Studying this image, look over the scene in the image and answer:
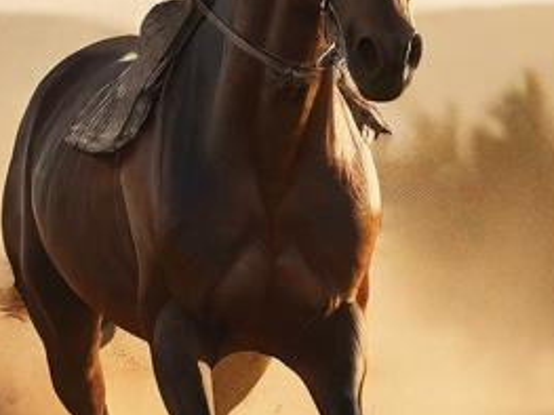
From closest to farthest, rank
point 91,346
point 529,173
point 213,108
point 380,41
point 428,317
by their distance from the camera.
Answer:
point 380,41 → point 213,108 → point 91,346 → point 428,317 → point 529,173

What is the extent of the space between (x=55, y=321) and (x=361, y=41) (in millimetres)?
6150

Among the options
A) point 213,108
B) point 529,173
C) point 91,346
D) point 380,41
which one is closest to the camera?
point 380,41

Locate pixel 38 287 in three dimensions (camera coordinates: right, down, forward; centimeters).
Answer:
(-104, 35, 1668)

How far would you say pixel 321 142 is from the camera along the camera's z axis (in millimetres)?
12329

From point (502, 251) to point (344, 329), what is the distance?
55.9 m

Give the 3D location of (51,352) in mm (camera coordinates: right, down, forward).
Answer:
(-977, 630, 16638)

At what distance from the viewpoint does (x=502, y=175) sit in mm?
68342

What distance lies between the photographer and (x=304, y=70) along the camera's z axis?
12069 mm

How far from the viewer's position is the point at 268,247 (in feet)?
39.7

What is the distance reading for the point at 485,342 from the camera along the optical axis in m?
66.4

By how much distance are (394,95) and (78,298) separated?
20.0ft

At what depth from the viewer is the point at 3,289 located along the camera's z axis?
61.5 feet

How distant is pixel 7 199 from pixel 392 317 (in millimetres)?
10959

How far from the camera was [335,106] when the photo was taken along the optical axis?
12.6 m

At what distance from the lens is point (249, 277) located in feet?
39.5

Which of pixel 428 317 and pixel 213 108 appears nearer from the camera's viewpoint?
pixel 213 108

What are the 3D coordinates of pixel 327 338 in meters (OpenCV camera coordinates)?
(0.16, 0.42, 12.28)

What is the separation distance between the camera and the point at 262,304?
12080 millimetres

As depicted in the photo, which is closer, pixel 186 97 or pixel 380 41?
pixel 380 41

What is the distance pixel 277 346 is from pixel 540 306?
55.3 metres

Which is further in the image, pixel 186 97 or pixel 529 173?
pixel 529 173

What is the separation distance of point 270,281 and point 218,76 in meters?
0.86
